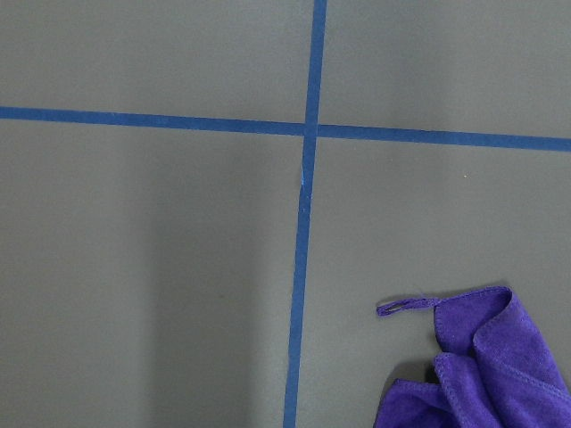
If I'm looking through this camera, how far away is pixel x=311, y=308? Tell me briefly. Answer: Close to 33.4 cm.
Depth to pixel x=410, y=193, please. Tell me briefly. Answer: Around 32.7 cm.
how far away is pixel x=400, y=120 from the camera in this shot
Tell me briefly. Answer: Around 32.5 cm.
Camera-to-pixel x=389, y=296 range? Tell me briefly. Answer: Pixel x=389, y=296 sits about 33.1 cm away.
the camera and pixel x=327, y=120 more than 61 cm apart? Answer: No.
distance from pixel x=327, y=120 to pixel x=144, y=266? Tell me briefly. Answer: My estimate is 19.1 cm.
